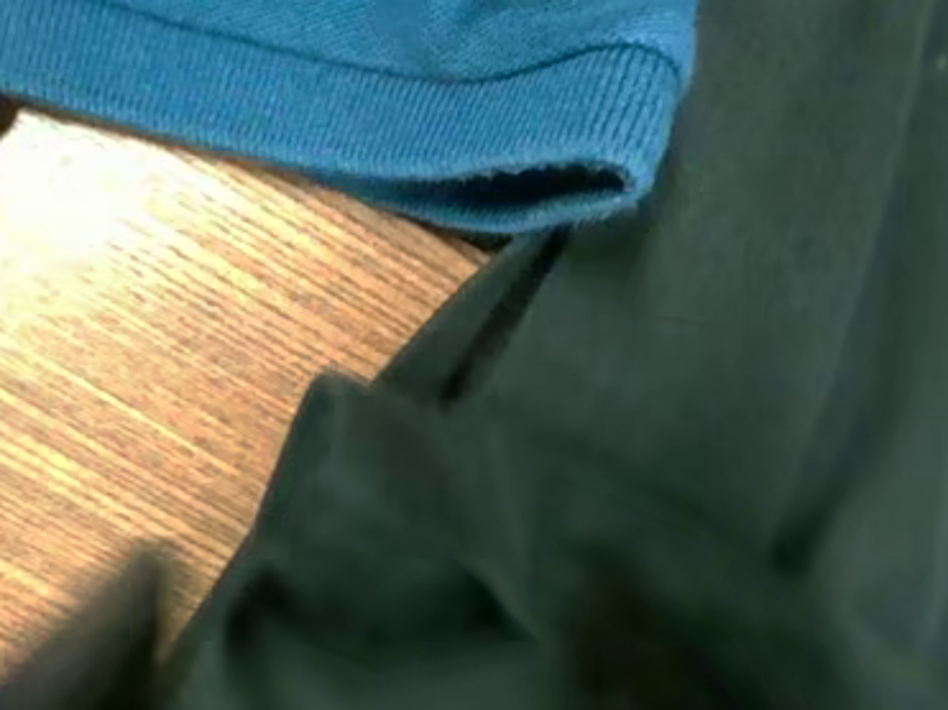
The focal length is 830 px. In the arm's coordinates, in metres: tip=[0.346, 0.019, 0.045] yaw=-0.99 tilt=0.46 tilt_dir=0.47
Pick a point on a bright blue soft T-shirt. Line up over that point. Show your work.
Bright blue soft T-shirt: pixel (371, 6)
Going straight down, the gripper lands at: (354, 479)
Error right in the picture ≈ 0.001 m
Error up in the picture ≈ 0.080 m
Picture right, in the arm's axes = (cos(yaw), sin(yaw)) = (cos(-0.99), sin(-0.99)) = (0.549, -0.836)
Picture up, in the arm's axes = (-sin(yaw), cos(yaw)) = (0.836, 0.549)
Move = error right · picture right + error up · picture up = 0.001 · (0.549, -0.836) + 0.080 · (0.836, 0.549) = (0.067, 0.043) m
Target = tip + move = (0.346, 0.019) + (0.067, 0.043) = (0.413, 0.062) m
Distance to move = √(0.067² + 0.043²) = 0.080 m
Already lined up (within 0.02 m)? 0.080 ≥ 0.02, so no
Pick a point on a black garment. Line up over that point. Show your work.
Black garment: pixel (747, 489)
Going straight down, the gripper lands at: (354, 479)
Error right in the picture ≈ 0.071 m
Error up in the picture ≈ -0.003 m
Picture right, in the arm's axes = (cos(yaw), sin(yaw)) = (cos(-0.99), sin(-0.99)) = (0.549, -0.836)
Picture up, in the arm's axes = (-sin(yaw), cos(yaw)) = (0.836, 0.549)
Move = error right · picture right + error up · picture up = 0.071 · (0.549, -0.836) + (-0.003) · (0.836, 0.549) = (0.036, -0.061) m
Target = tip + move = (0.346, 0.019) + (0.036, -0.061) = (0.382, -0.042) m
Distance to move = √(0.036² + (-0.061)²) = 0.071 m
Already lined up (within 0.02 m)? 0.071 ≥ 0.02, so no
